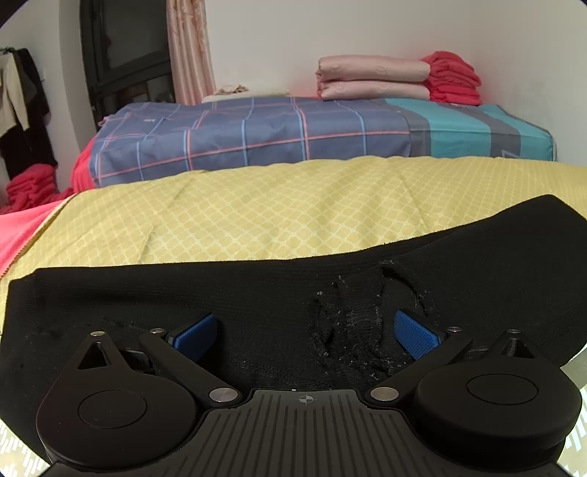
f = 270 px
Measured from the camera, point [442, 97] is 1029 mm away.
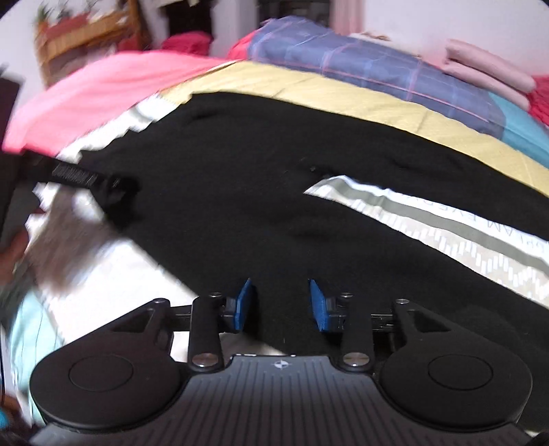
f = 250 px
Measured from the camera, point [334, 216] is 201 mm away.
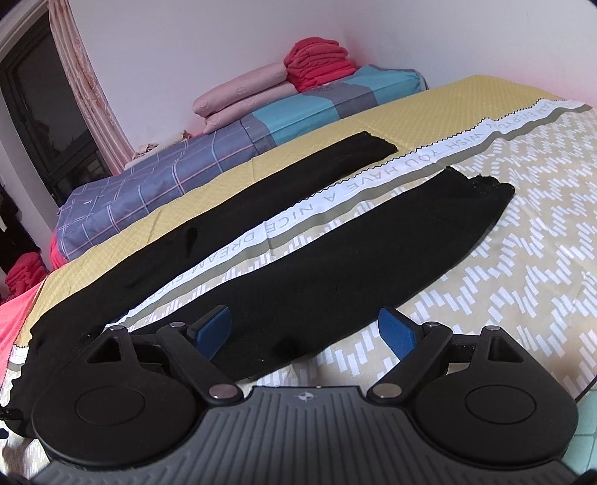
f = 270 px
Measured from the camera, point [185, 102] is 1350 mm away.
